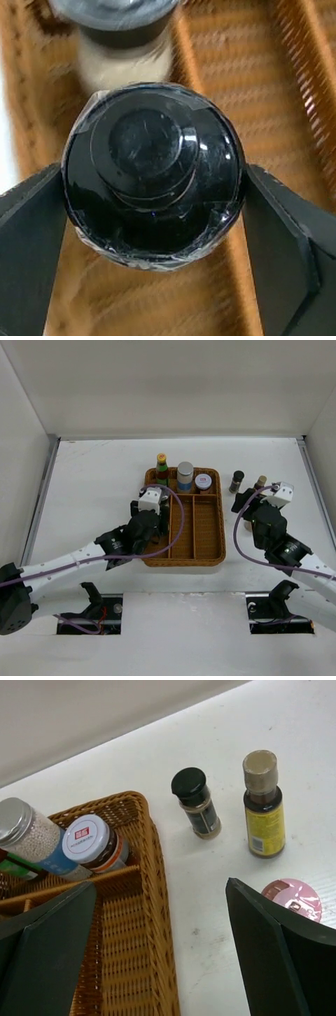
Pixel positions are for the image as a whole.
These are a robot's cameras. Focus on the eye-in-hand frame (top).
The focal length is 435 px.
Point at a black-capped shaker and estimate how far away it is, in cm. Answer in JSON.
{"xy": [155, 174], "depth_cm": 12.1}
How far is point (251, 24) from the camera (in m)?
0.325
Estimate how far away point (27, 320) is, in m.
0.107
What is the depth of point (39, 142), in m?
0.240
